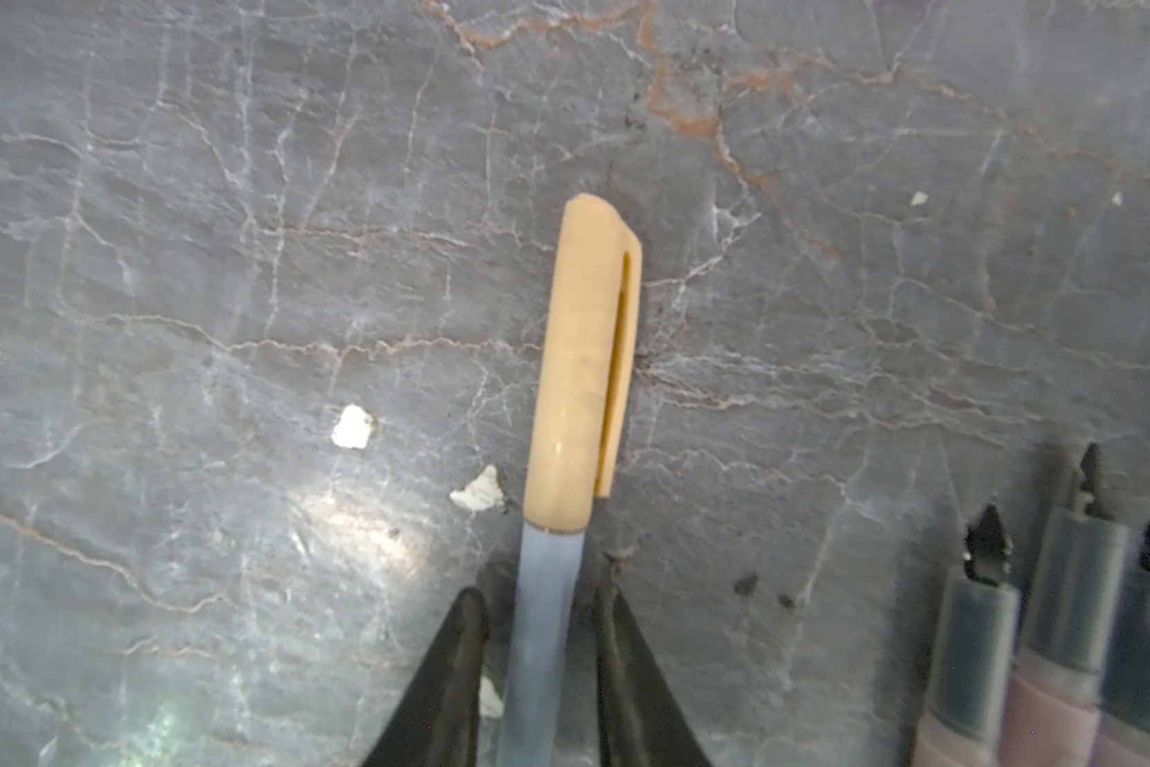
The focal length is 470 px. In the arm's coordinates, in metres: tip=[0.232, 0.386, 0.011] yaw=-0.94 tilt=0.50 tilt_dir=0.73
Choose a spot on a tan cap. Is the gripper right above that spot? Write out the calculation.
Tan cap: at (580, 357)
Where the gripper would land: (533, 619)
Gap right in the image ≈ 0.010 m
Gap up in the image ≈ 0.049 m
Image right, in the arm's axes = (cos(yaw), sin(yaw)) = (cos(-0.94), sin(-0.94)) = (0.590, -0.808)
Image up, in the arm's axes = (-sin(yaw), cos(yaw)) = (0.808, 0.590)
Move = gap right * image right + gap up * image up = 0.010 * (0.590, -0.808) + 0.049 * (0.808, 0.590) = (0.045, 0.021) m
New position = tip + move = (0.232, 0.386) + (0.045, 0.021) = (0.277, 0.407) m
Length of the move = sqrt(0.045^2 + 0.021^2) = 0.050 m
Lined up (within 0.02 m)? 0.050 >= 0.02, so no
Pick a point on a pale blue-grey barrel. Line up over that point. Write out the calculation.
Pale blue-grey barrel: at (539, 633)
Where the gripper would land: (533, 619)
Gap right in the image ≈ 0.002 m
Gap up in the image ≈ 0.002 m
Image right, in the arm's axes = (cos(yaw), sin(yaw)) = (cos(-0.94), sin(-0.94)) = (0.590, -0.808)
Image up, in the arm's axes = (-sin(yaw), cos(yaw)) = (0.808, 0.590)
Move = gap right * image right + gap up * image up = 0.002 * (0.590, -0.808) + 0.002 * (0.808, 0.590) = (0.003, 0.000) m
New position = tip + move = (0.232, 0.386) + (0.003, 0.000) = (0.235, 0.386) m
Length of the move = sqrt(0.003^2 + 0.000^2) = 0.003 m
Already lined up (within 0.02 m)? 0.003 < 0.02, so yes
